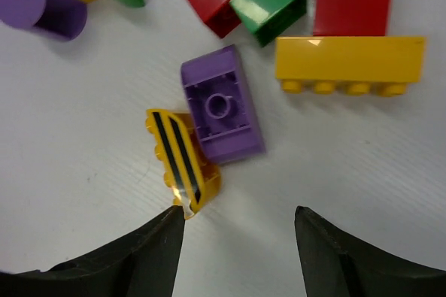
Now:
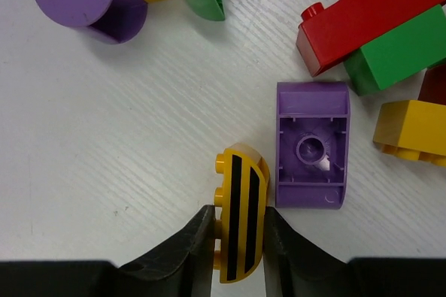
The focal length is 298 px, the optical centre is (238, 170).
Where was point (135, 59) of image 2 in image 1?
[85, 51]
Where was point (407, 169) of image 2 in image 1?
[314, 105]
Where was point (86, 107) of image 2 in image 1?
[55, 96]
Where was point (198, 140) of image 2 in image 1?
[140, 109]
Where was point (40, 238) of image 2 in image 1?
[36, 209]
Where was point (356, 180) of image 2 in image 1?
[272, 122]
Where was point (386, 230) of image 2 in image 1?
[306, 164]
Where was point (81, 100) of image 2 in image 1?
[51, 91]
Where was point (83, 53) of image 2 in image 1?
[48, 53]
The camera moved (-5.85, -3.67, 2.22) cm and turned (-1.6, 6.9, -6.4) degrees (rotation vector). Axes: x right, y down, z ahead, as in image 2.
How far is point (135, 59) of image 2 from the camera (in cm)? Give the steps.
Match in image 1: (85, 51)
Lens distortion: small
Corrected for the turn = (85, 51) rotated by (1.6, -6.9, 6.4) degrees = (51, 12)
Parallax in x = 51 − 135 = -84 px
Pixels from centre = 51 − 238 = -187 px
Depth = (focal length × move right − pixels from centre × move ahead) ÷ parallax = (298 × (-5.85) − (-187) × 2.22) ÷ (-84) = (-1743.3 − (-415.14)) ÷ (-84) = -1328.16 ÷ (-84) = 15.8 cm
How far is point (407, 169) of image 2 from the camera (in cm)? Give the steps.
Match in image 1: (314, 105)
Lens distortion: small
Corrected for the turn = (314, 105) rotated by (1.6, -6.9, 6.4) degrees = (284, 105)
Parallax in x = 284 − 407 = -123 px
Pixels from centre = 284 − 238 = 46 px
Depth = (focal length × move right − pixels from centre × move ahead) ÷ parallax = (298 × (-5.85) − 46 × 2.22) ÷ (-123) = (-1743.3 − 102.12) ÷ (-123) = -1845.42 ÷ (-123) = 15.0 cm
